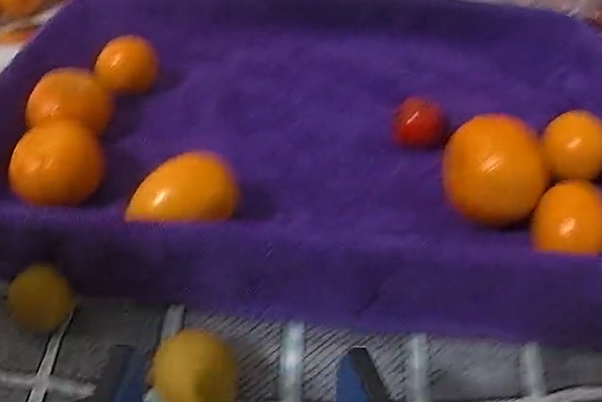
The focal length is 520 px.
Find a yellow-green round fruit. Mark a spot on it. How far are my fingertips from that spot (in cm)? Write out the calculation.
Where the fingertips would meet: at (244, 372), depth ~ 12.9 cm
Yellow-green round fruit: at (195, 371), depth ~ 14.7 cm
Ahead = object depth - fingertip depth = 14.7 - 12.9 = 1.8 cm
Right of the fingertips ~ -1.4 cm
Down from the fingertips ~ 0.5 cm
Straight-line distance = sqrt(ahead**2 + right**2 + down**2) = sqrt(1.8**2 + (-1.4)**2 + 0.5**2) = 2.3 cm
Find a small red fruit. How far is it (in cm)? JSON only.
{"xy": [421, 126], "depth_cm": 21.8}
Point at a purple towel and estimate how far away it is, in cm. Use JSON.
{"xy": [284, 80], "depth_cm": 27.2}
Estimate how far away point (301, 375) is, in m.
0.163
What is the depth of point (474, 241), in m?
0.188
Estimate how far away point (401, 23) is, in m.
0.286
